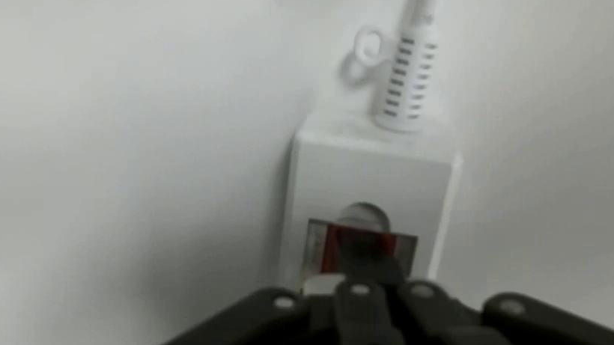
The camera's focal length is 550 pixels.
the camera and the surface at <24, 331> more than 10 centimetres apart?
yes
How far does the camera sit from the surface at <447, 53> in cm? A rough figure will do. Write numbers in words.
nineteen centimetres
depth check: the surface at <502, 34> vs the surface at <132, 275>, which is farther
the surface at <132, 275>
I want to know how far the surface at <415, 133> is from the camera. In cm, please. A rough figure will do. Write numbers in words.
nineteen centimetres
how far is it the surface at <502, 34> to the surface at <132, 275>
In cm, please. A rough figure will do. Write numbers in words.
seventeen centimetres
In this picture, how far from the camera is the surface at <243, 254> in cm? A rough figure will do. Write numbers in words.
twenty-three centimetres
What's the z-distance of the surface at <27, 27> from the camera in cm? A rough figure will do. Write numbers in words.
twenty-one centimetres
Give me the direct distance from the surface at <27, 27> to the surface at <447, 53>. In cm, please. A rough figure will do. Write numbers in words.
sixteen centimetres
